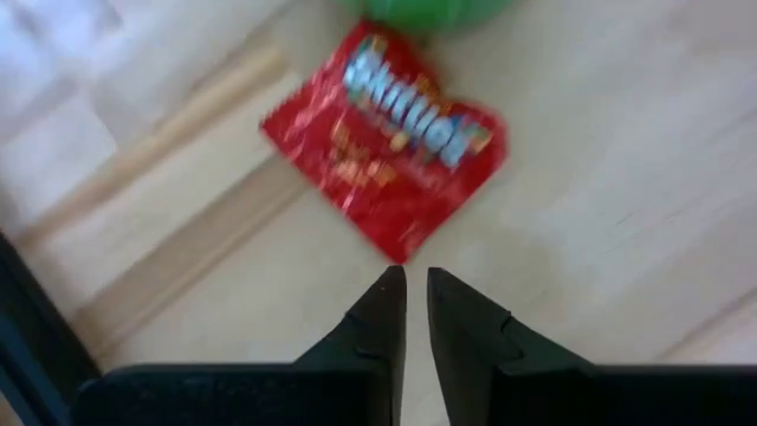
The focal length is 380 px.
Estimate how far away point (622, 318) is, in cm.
15.5
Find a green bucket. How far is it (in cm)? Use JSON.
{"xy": [427, 23], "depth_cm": 14.1}
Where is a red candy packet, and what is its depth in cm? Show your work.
Location: (398, 148)
Edges: (323, 67), (460, 205)
Size in pixels = √((460 - 323)² + (205 - 67)²) = 194 px
True size ≈ 7.9 cm
Depth = focal length × true size / size in pixels = 380 × 7.9 / 194 = 15.5 cm
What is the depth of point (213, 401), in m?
0.035
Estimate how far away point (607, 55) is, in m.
0.155
